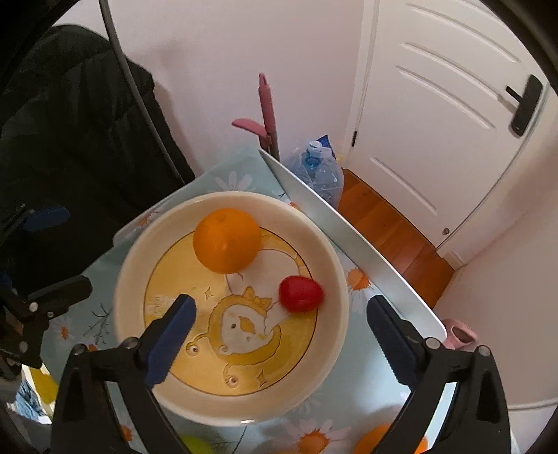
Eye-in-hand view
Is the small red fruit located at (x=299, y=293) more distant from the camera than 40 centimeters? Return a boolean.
False

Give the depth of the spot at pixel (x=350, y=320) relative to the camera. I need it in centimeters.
16.8 centimeters

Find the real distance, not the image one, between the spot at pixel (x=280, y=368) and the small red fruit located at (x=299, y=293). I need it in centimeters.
6.4 centimeters

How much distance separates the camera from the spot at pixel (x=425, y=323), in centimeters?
13.9 centimeters

